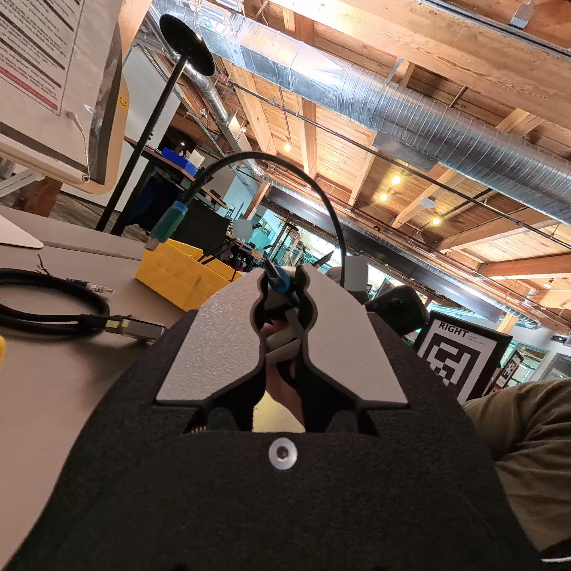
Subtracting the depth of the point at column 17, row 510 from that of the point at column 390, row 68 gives 265.0 cm.
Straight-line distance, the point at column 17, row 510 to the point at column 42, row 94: 46.9 cm.
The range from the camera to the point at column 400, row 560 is 3.7 cm.
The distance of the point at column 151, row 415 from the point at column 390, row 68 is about 392.4 cm.
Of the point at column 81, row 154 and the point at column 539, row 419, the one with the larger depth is the point at column 81, row 154.
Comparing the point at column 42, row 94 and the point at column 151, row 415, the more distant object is the point at column 42, row 94.
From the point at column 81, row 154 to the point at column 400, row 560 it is 55.4 cm.
